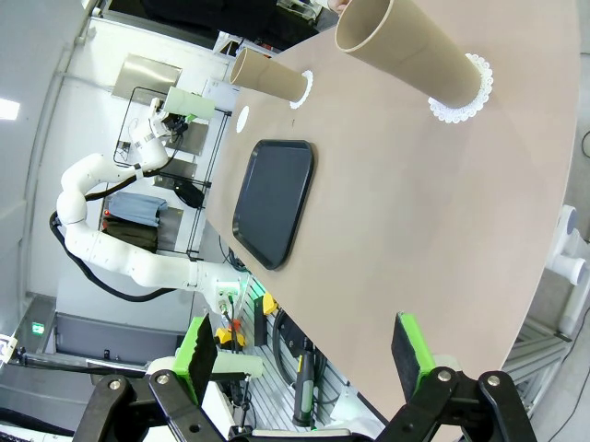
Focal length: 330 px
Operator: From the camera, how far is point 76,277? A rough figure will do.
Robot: Roughly 392 centimetres.
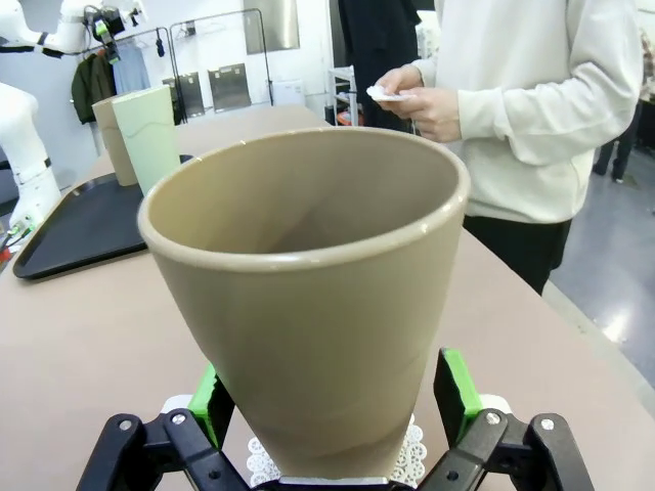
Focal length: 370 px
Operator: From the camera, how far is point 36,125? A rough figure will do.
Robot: Roughly 318 centimetres.
